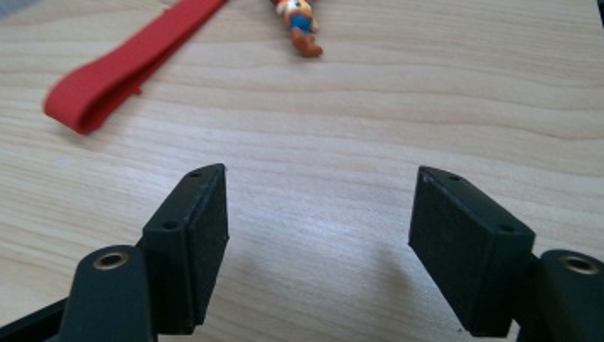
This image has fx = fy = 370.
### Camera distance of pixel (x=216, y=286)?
about 112 mm

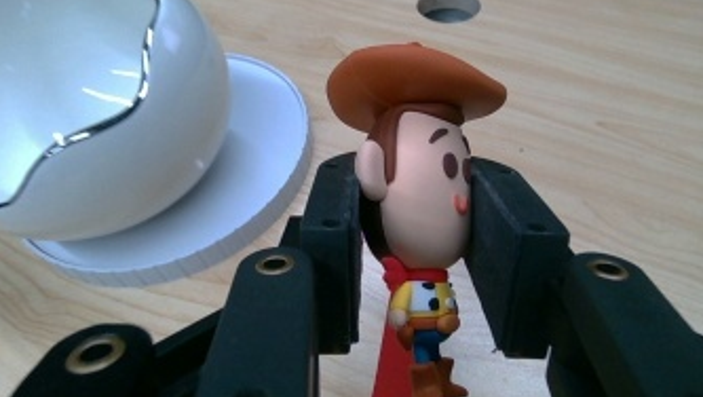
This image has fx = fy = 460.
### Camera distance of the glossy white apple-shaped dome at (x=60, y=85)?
about 241 mm

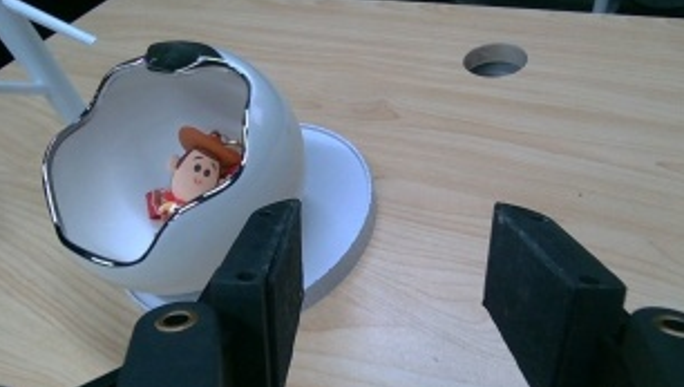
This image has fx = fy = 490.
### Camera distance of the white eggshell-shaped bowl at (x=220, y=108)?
about 296 mm

